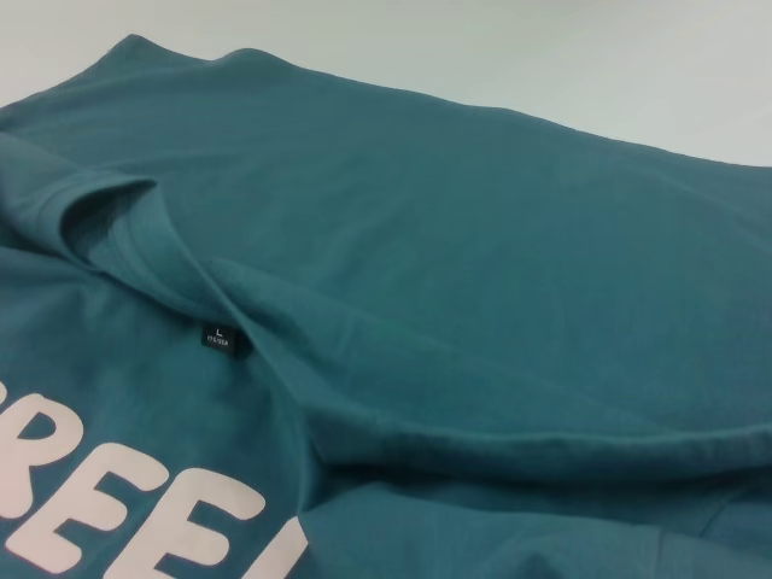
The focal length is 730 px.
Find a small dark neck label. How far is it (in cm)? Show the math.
Location: (215, 337)
Edges: (201, 337), (235, 340)
Apparent span = √((235 − 201)² + (340 − 337)²) = 34 px
True span ≈ 1.7 cm
Distance = focal length × true span / apparent span = 730 × 1.7 / 34 = 36.5 cm
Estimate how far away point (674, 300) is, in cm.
37.3
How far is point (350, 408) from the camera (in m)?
0.306
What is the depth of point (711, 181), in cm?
46.7
